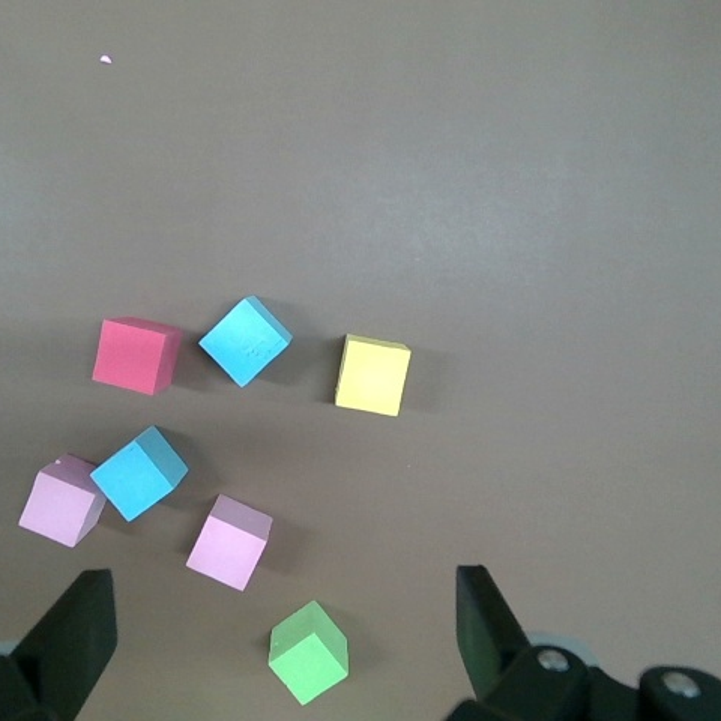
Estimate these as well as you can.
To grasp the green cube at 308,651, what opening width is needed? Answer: I'd estimate 83 millimeters.
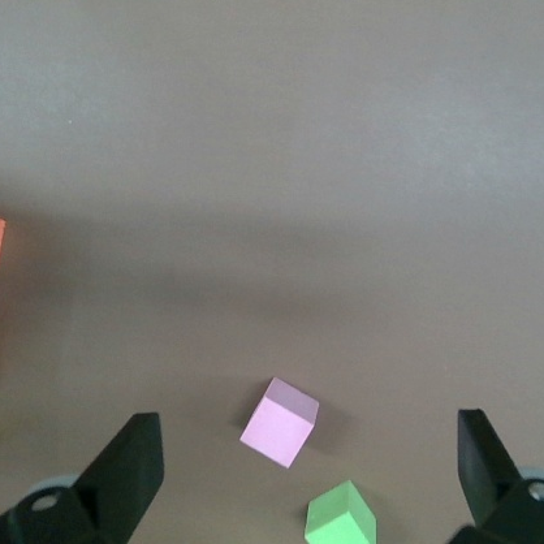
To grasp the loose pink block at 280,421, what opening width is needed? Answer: I'd estimate 65 millimeters.
